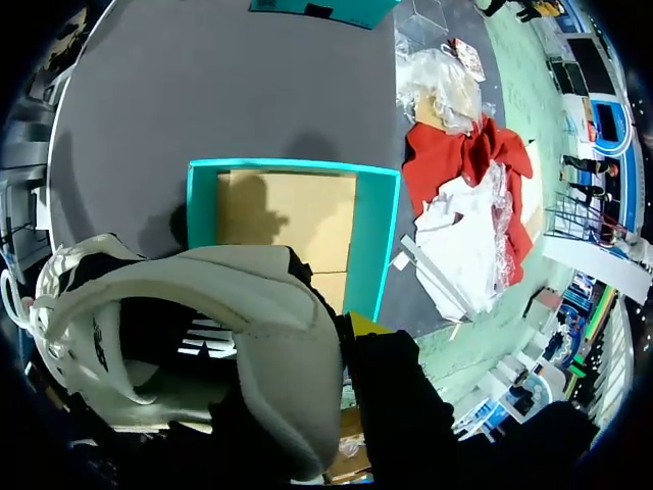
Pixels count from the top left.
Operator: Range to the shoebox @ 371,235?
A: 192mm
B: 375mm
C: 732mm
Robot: B
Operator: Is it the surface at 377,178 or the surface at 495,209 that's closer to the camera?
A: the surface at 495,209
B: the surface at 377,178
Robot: B
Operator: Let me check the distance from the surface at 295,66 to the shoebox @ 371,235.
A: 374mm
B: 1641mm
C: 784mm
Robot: A
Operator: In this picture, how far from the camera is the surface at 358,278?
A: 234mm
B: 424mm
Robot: B
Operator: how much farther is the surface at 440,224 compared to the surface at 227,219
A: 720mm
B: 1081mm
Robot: B
